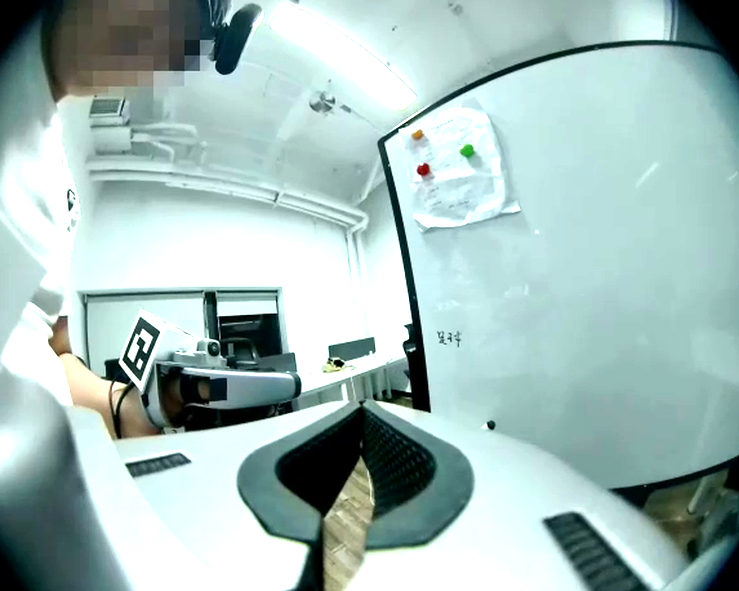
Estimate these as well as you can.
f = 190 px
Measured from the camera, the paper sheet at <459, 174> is 0.3 m away.
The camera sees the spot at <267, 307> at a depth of 2.1 m.
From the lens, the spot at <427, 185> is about 0.4 m away.
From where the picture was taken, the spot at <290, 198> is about 2.1 m away.
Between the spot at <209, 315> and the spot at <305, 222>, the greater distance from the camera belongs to the spot at <305, 222>.
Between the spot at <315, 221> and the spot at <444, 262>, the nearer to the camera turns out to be the spot at <444, 262>.
